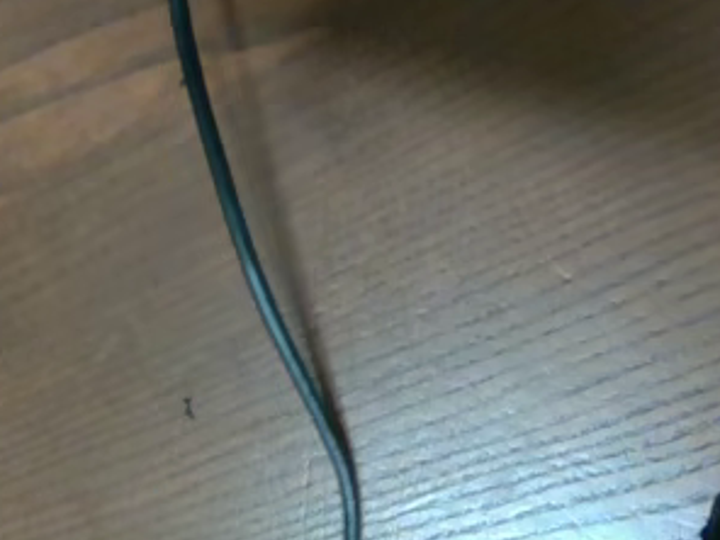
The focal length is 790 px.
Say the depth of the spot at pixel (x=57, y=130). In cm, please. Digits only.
22.1
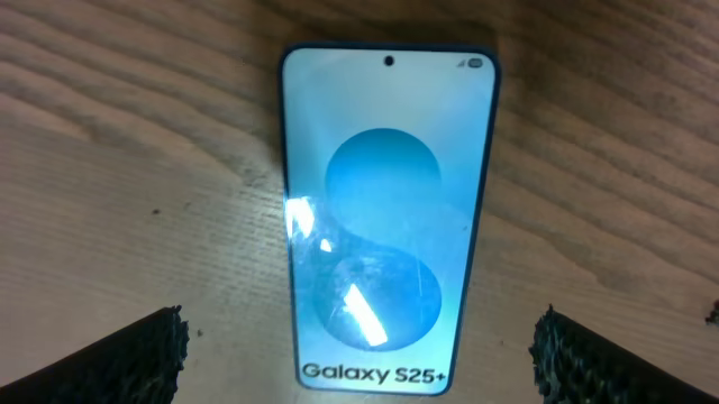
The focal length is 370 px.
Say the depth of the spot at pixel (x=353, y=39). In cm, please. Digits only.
12.7
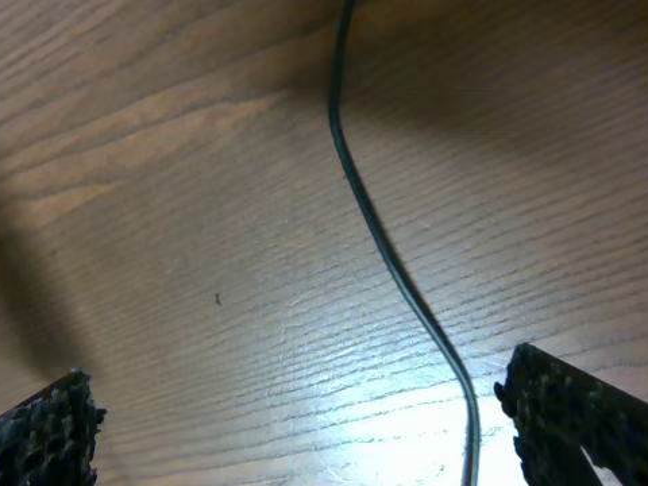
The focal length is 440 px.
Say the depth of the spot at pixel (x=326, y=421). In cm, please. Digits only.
22.3
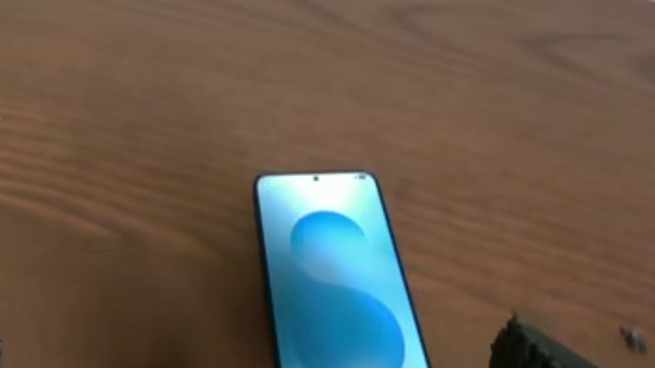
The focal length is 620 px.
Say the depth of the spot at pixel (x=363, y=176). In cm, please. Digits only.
37.4
